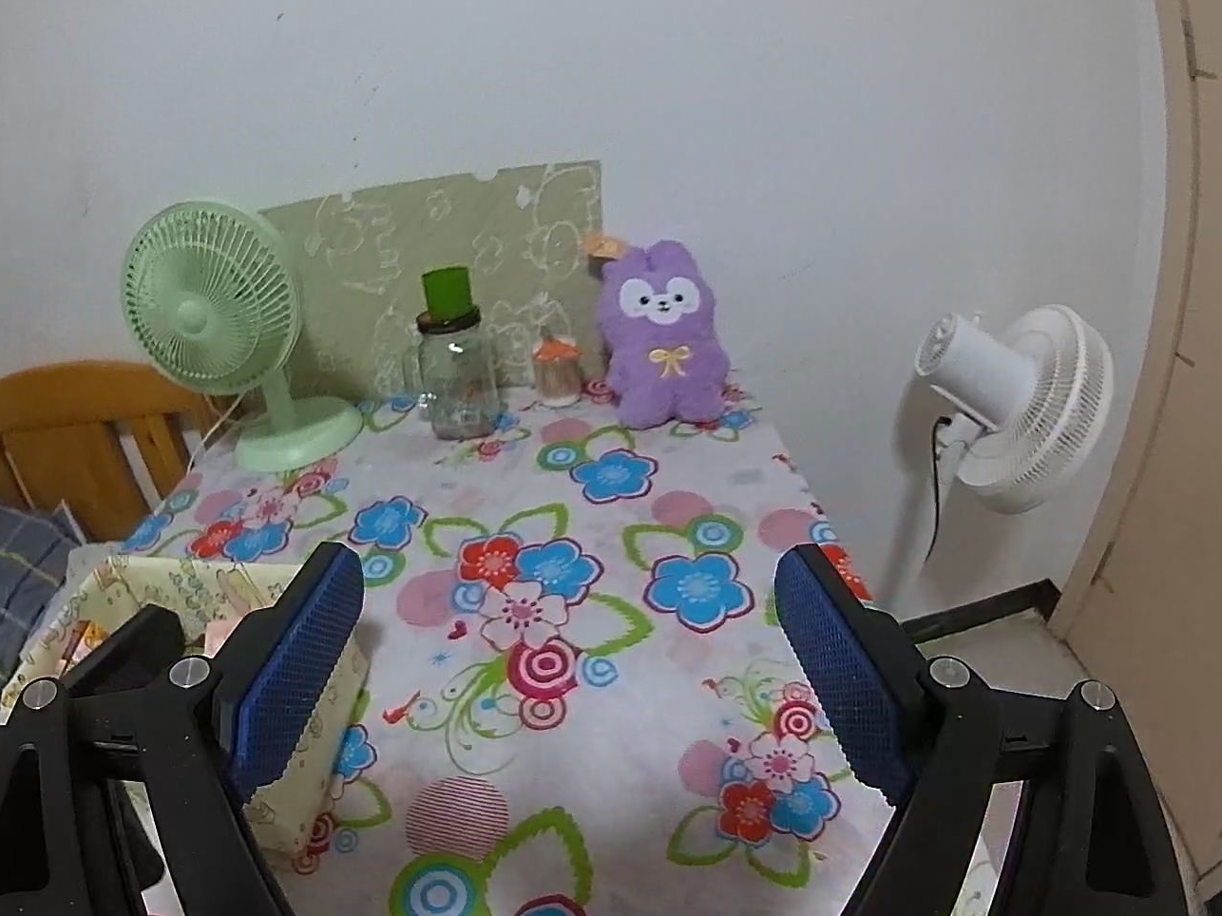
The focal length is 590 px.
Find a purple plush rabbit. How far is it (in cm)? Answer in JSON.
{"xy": [669, 370], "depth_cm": 61.9}
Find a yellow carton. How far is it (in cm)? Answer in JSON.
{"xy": [204, 593], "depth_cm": 32.3}
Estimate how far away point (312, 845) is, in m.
0.230
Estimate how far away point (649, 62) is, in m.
0.613
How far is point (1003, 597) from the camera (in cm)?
101.5
